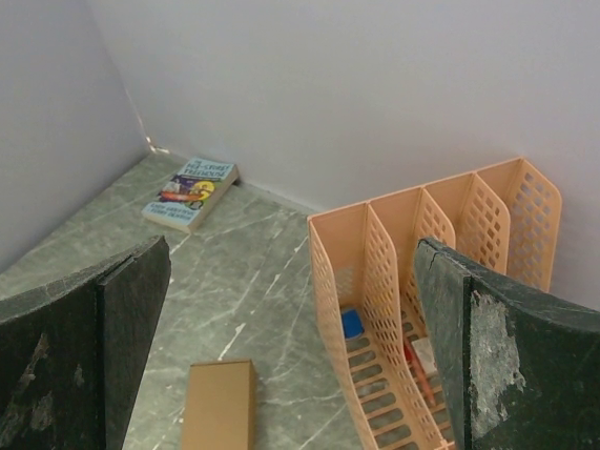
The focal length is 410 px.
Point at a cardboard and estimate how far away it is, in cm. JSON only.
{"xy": [219, 417], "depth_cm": 57.1}
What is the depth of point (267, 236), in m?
0.861
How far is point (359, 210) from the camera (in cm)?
54.0
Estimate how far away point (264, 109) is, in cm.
79.5
